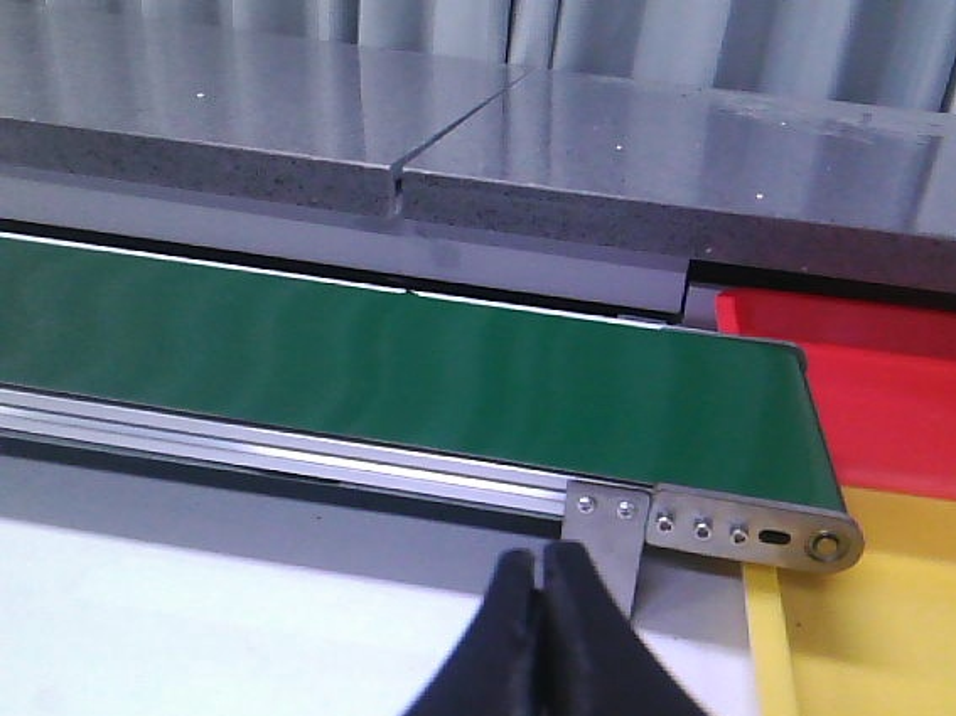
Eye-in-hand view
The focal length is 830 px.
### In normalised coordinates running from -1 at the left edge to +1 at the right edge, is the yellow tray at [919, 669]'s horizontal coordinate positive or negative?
Positive

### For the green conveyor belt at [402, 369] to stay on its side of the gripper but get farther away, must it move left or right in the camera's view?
Left

